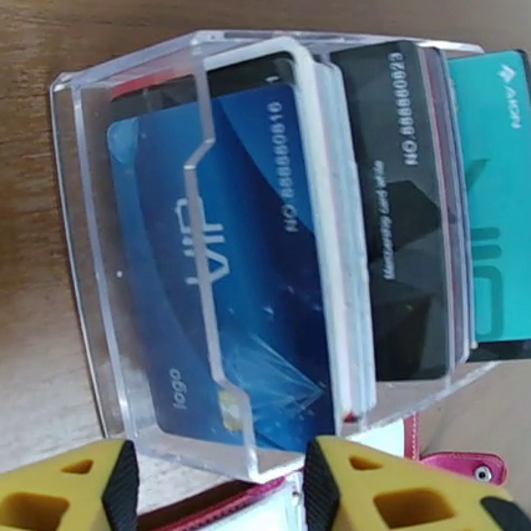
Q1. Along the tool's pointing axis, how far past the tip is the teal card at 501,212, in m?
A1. 0.06 metres

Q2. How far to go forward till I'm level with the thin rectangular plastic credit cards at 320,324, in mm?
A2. 23 millimetres

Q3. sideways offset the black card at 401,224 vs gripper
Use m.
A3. Right 0.04 metres

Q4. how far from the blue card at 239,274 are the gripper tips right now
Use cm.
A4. 4 centimetres

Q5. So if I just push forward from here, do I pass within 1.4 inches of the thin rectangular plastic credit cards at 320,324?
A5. Yes

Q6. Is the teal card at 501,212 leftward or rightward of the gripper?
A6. Right

